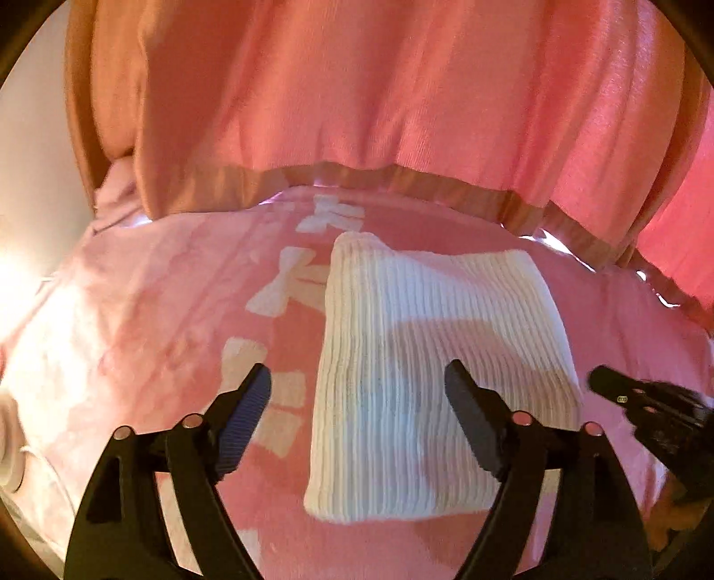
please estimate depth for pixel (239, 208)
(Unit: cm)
37.7 centimeters.
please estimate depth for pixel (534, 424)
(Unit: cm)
6.4 centimeters.
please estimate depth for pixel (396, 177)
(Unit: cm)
40.4 centimeters.
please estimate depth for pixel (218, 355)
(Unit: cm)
22.5 centimeters.
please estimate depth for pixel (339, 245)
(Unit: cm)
25.0 centimeters.
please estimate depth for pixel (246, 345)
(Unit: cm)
23.8 centimeters.
